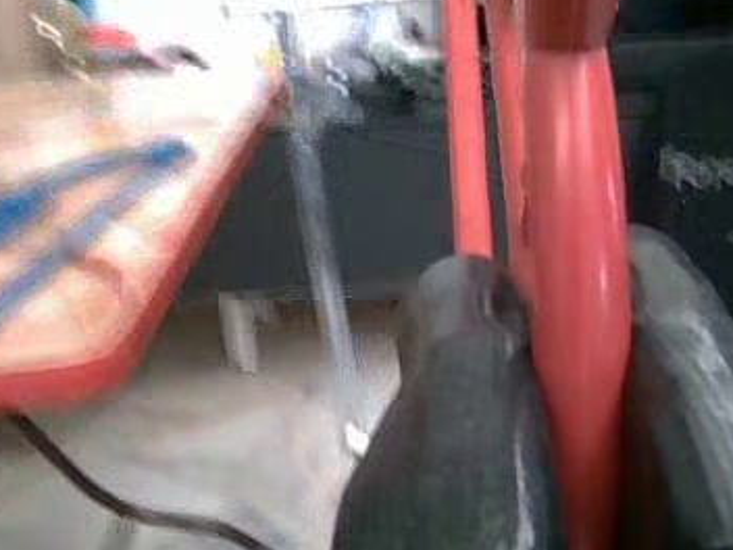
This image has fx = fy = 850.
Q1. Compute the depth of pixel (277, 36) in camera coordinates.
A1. Roughly 0.838 metres.

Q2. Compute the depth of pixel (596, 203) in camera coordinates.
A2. Roughly 0.071 metres.

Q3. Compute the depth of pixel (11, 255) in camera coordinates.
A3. Roughly 0.452 metres.

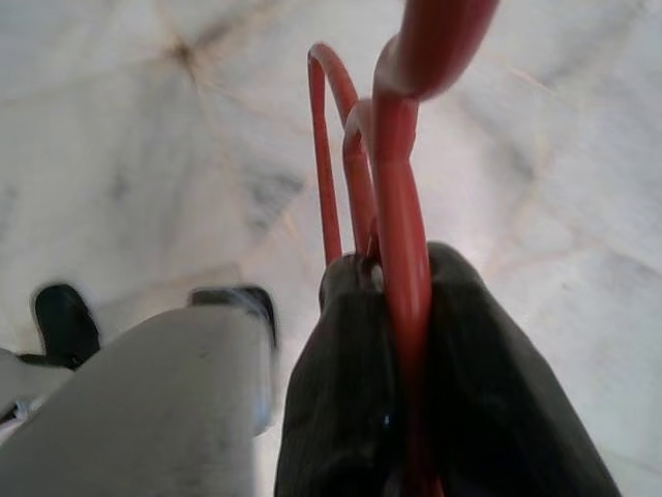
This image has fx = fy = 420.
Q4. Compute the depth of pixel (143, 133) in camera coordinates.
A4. Roughly 0.598 metres.

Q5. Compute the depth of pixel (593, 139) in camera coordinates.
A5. Roughly 0.622 metres.

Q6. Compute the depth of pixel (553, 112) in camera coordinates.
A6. Roughly 0.619 metres.

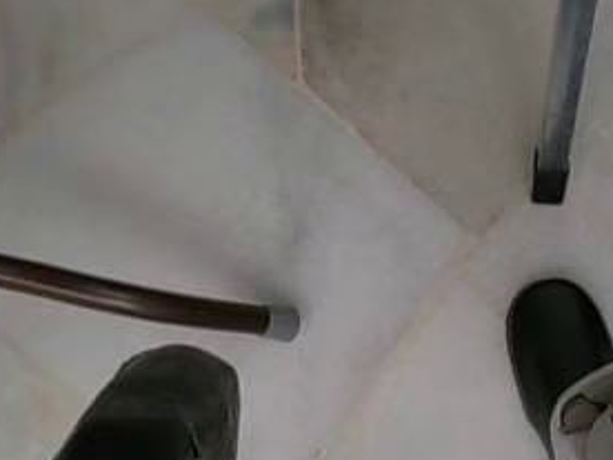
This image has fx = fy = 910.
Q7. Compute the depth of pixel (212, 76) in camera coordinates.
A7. Roughly 0.664 metres.

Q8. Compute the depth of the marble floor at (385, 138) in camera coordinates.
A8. Roughly 0.643 metres.

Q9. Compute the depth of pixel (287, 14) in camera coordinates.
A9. Roughly 0.656 metres.

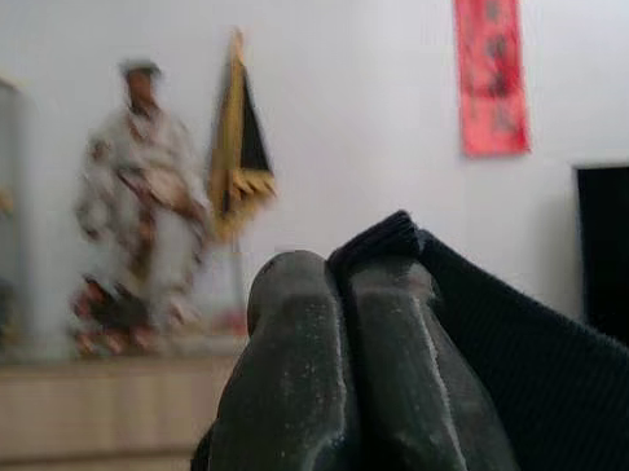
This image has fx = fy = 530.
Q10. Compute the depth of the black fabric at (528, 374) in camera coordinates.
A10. Roughly 0.081 metres.

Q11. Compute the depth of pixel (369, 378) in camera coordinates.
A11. Roughly 0.063 metres.

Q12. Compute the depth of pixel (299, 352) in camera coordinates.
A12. Roughly 0.061 metres.

